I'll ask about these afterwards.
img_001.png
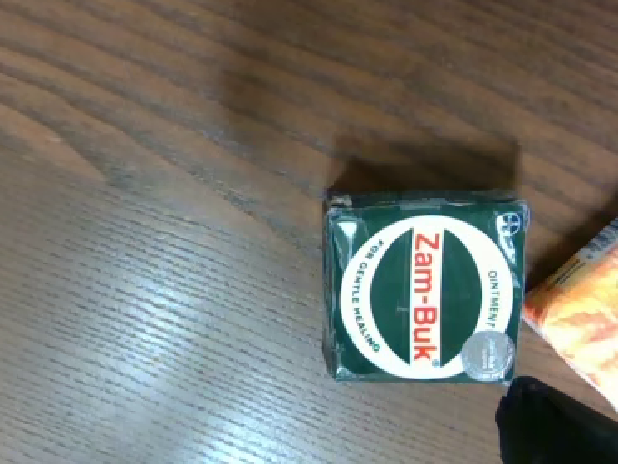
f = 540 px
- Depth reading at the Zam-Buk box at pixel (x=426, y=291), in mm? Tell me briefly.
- Roughly 182 millimetres.
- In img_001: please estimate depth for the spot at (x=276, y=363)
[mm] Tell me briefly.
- Maybe 214 millimetres.
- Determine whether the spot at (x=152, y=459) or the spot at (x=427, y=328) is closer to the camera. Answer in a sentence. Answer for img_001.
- The spot at (x=427, y=328) is closer to the camera.
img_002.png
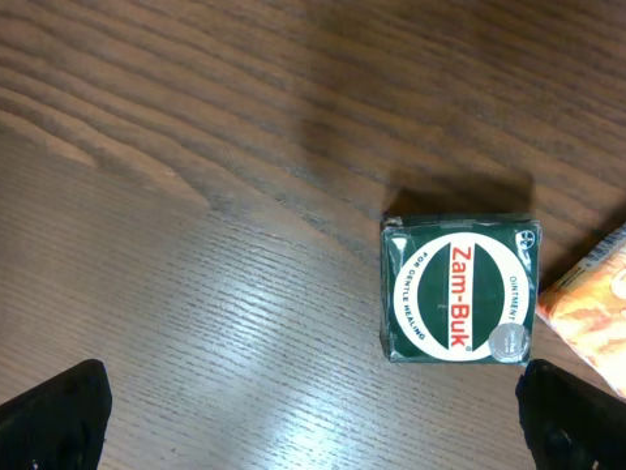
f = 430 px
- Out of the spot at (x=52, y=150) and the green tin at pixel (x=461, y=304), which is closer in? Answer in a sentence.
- I'd say the green tin at pixel (x=461, y=304).
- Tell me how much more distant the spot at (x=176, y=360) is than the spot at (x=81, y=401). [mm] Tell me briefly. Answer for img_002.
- About 136 millimetres further away.
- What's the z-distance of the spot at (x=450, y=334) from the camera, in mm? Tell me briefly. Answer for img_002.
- Maybe 178 millimetres.
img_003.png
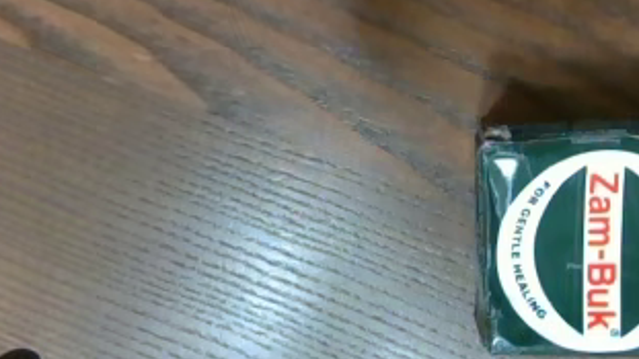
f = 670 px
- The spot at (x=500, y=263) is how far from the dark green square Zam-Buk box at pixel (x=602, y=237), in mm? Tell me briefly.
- Best guess: 27 millimetres.
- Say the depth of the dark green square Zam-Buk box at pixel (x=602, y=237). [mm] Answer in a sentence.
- I'd say 170 millimetres.
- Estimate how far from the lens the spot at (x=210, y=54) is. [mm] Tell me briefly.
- Looks like 204 millimetres.
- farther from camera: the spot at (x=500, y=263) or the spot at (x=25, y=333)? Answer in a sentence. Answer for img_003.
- The spot at (x=25, y=333) sits farther back.
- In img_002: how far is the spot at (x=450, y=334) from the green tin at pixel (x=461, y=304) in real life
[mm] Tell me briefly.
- Somewhere around 14 millimetres.
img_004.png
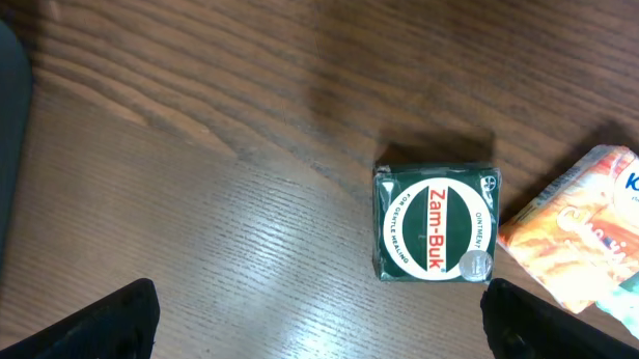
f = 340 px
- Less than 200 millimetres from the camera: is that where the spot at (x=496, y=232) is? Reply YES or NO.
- YES
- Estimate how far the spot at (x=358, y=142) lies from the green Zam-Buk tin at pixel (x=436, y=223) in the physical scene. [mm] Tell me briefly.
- Approximately 63 millimetres.
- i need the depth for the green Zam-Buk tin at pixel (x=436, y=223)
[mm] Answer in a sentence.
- I'd say 174 millimetres.
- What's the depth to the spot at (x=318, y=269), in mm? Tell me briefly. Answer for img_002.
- Roughly 206 millimetres.
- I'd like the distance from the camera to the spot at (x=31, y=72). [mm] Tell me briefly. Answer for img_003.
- About 216 millimetres.
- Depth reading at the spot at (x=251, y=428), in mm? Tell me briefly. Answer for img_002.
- Roughly 227 millimetres from the viewpoint.
